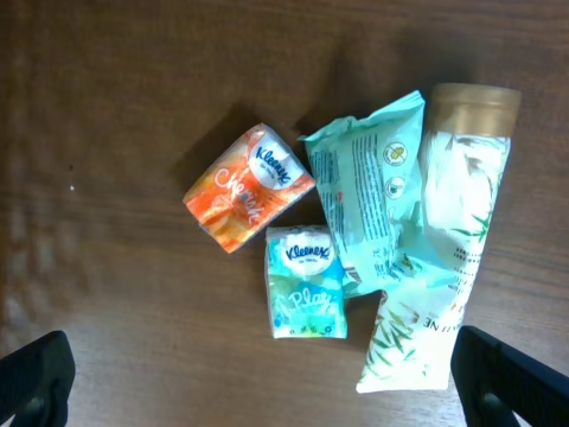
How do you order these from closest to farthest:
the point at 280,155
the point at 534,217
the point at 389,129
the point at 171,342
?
the point at 389,129
the point at 280,155
the point at 534,217
the point at 171,342

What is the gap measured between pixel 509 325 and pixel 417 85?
0.613 feet

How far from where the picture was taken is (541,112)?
0.859ft

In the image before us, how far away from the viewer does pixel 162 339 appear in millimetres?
300

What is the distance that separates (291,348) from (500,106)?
215mm

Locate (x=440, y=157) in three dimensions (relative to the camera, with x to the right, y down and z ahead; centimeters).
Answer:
(9.0, -3.3, 22.7)

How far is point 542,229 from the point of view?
27.6cm

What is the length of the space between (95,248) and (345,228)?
0.622 ft

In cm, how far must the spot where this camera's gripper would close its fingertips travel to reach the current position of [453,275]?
17.2

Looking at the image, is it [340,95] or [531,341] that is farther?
[531,341]

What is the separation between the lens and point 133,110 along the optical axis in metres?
0.27

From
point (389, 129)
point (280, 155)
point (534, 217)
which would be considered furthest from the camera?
point (534, 217)

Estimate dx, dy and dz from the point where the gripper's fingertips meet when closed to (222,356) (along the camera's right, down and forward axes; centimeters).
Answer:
(-4.4, 7.9, 20.6)

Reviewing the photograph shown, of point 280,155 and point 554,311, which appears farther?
point 554,311

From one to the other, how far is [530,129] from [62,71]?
0.33 meters

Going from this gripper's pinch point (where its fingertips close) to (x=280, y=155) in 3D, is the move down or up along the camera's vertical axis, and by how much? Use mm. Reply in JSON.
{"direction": "up", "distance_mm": 71}

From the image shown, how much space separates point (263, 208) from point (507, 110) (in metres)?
0.15

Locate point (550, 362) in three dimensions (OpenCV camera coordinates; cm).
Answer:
(19.8, 11.1, 29.4)

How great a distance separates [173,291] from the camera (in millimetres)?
292

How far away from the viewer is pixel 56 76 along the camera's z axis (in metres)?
0.27

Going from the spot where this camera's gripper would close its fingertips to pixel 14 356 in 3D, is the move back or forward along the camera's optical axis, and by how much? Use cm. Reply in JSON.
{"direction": "back", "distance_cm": 2.1}

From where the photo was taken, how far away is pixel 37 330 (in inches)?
11.87

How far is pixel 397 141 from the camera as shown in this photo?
0.729 ft

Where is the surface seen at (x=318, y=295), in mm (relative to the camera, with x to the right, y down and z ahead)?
(22, 54, 255)

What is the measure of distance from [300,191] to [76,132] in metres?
0.17

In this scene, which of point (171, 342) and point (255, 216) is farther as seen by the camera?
point (171, 342)

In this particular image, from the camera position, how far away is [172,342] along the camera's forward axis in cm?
30.0
